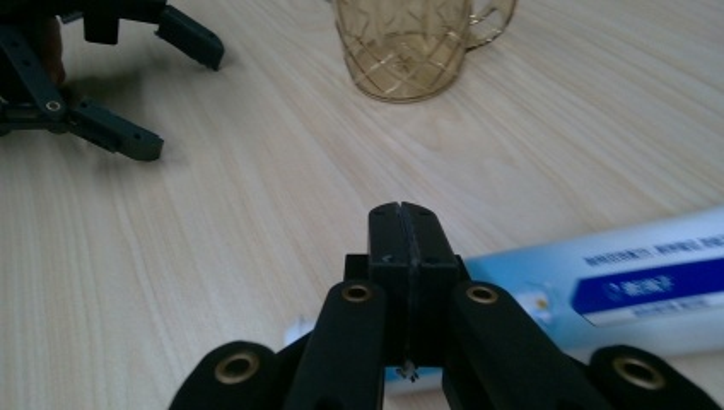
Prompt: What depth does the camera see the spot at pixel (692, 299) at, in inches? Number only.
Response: 4.4

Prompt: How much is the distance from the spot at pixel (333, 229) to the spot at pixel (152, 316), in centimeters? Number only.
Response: 8.8

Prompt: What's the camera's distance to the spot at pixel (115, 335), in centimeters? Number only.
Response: 16.1

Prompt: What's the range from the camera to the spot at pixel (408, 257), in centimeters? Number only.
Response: 7.8

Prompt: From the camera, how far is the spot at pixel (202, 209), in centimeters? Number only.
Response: 19.2

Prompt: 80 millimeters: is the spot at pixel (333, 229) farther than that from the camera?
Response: Yes.

